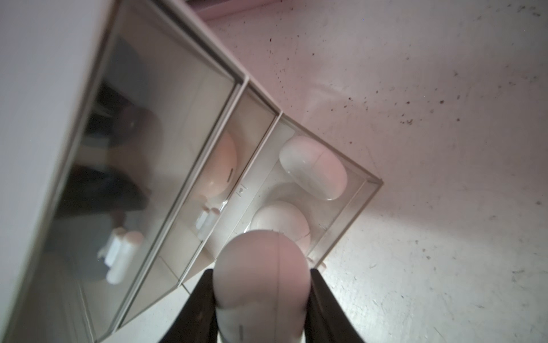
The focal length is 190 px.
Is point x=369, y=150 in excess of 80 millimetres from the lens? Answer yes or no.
Yes
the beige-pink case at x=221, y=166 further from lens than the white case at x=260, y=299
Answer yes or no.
Yes
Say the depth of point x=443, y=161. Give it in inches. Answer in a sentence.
Along the camera's viewing axis, point x=443, y=161 is 5.2 inches out.
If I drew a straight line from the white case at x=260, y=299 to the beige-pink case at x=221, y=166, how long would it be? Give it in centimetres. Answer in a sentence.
The real-world distance between the white case at x=260, y=299 and the beige-pink case at x=221, y=166 is approximately 6.9 centimetres.
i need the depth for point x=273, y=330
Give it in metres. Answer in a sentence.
Point x=273, y=330 sits 0.067 metres from the camera.
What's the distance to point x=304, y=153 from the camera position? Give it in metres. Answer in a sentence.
From the lens, point x=304, y=153 is about 0.119 metres away.
